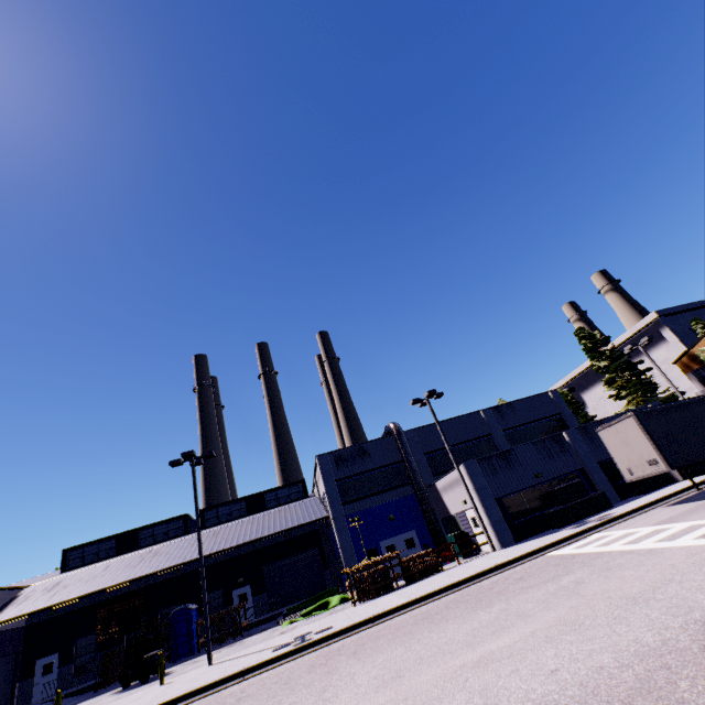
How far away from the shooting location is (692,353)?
27.2 meters

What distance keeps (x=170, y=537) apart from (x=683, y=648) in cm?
3928

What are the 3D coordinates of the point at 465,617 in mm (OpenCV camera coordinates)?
(3381, 7933, 10555)

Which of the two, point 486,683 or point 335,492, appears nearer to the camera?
point 486,683

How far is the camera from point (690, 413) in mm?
17266

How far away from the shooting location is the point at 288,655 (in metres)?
13.2

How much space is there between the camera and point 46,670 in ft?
86.6

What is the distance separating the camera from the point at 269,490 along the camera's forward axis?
37.3 meters

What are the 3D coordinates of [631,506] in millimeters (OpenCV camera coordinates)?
(14829, 8160, 18719)

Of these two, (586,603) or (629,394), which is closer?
(586,603)

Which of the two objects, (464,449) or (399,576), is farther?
(464,449)

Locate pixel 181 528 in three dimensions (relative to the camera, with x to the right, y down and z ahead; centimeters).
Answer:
(-1690, 1734, 3478)

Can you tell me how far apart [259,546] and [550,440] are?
26.1 m

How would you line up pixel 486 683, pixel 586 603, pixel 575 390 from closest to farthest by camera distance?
pixel 486 683 → pixel 586 603 → pixel 575 390

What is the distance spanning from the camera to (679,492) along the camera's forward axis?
18.3m

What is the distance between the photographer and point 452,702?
5.97 metres

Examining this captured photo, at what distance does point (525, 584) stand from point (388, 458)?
1860 cm

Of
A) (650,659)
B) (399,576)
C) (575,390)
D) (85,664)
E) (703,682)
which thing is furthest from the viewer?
(575,390)

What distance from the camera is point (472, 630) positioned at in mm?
9180

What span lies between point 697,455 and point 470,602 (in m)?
13.0

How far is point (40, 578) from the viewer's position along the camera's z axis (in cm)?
3300

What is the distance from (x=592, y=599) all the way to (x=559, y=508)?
46.5 feet

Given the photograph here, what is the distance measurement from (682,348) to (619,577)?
45160 mm
